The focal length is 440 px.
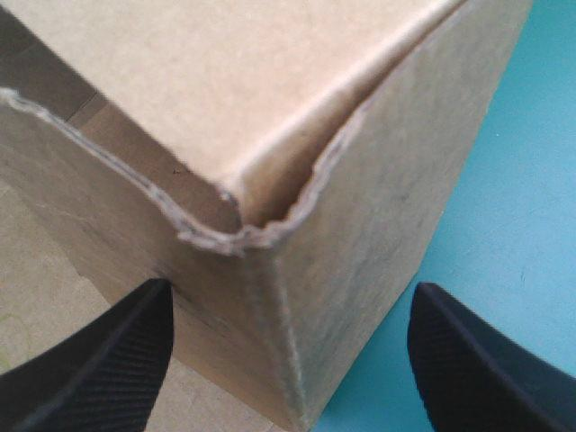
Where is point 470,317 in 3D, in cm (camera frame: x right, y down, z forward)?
(4.0, 2.7, 9.9)

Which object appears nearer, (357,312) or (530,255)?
(357,312)

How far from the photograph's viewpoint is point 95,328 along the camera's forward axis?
9.0cm

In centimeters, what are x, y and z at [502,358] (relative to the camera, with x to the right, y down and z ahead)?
(4.0, 3.0, 8.3)

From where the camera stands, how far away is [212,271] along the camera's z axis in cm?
8.7

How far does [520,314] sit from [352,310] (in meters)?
0.119

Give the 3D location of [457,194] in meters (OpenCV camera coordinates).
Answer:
(0.095, 0.000, 0.250)

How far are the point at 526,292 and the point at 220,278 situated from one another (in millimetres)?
193

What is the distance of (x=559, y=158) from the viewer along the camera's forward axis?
24.3 centimetres

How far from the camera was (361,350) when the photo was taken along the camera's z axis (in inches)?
9.25

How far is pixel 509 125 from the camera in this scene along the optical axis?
0.841 ft

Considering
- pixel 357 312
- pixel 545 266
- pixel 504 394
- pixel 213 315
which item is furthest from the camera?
pixel 545 266

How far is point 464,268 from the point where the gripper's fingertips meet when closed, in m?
0.146

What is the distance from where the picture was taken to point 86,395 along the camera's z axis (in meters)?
0.074

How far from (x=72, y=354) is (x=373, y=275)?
94 mm

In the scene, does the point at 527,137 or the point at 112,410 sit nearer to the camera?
the point at 112,410

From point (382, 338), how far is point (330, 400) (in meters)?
0.041

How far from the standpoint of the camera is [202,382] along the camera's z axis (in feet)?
0.828

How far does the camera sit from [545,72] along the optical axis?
262 mm

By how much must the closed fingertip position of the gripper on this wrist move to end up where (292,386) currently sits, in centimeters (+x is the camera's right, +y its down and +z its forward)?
(0.0, 2.5, 1.1)

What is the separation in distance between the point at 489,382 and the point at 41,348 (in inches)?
11.23

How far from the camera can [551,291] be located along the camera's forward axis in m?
0.221

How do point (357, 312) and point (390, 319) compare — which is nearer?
point (357, 312)

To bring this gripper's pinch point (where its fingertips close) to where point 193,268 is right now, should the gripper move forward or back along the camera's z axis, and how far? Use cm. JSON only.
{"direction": "back", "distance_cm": 2.8}

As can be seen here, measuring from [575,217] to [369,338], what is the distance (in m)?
0.123

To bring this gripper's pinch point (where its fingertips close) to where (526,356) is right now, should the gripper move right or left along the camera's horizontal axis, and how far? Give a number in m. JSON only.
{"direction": "right", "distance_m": 0.043}

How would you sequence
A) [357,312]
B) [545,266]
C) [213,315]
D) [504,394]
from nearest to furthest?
[504,394], [213,315], [357,312], [545,266]
